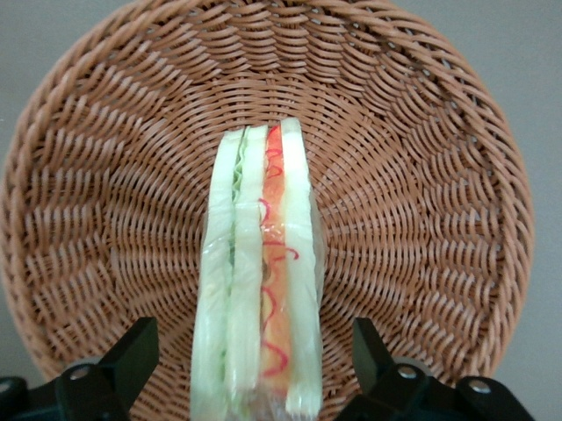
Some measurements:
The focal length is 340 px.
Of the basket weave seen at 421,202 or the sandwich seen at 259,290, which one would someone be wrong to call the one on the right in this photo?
The sandwich
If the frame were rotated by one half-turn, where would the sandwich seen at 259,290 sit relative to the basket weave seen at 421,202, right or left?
Right
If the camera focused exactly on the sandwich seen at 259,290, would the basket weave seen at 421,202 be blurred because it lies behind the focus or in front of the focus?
Behind the focus
